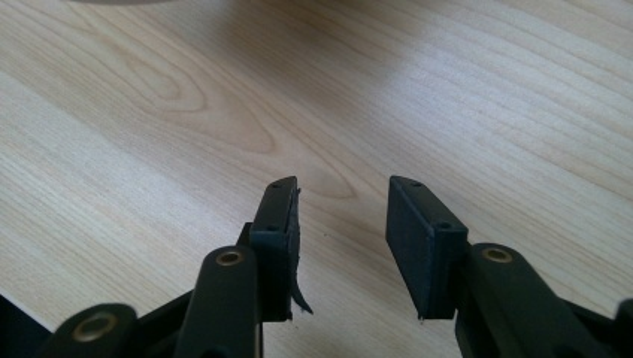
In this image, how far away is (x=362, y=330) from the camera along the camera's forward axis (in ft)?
0.430

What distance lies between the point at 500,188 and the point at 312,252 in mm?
82

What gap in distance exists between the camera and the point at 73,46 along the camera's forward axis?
15.0 centimetres

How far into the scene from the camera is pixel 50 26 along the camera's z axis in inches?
5.97

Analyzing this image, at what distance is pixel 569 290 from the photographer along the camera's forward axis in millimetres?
128

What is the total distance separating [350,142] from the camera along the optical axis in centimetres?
13.8

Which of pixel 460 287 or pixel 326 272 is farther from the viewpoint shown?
pixel 326 272

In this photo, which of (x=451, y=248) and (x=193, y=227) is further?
(x=193, y=227)

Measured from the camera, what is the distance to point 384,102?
0.139 metres

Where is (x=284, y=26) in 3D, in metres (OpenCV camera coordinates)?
(-0.014, -0.069, 0.145)

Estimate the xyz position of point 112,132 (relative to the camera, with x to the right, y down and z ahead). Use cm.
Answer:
(-9.1, -2.2, 14.5)

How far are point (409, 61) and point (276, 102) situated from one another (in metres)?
0.060

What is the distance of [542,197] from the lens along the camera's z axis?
5.18 inches

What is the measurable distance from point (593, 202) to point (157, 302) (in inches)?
7.29

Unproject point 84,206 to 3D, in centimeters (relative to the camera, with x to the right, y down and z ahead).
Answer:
(-10.3, 1.2, 14.3)

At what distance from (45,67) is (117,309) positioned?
0.149 metres

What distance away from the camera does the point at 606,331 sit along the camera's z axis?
0.061 m

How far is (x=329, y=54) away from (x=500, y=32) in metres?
0.074

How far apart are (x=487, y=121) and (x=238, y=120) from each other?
0.106 m

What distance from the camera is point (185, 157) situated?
14.2 centimetres

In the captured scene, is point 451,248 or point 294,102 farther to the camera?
point 294,102
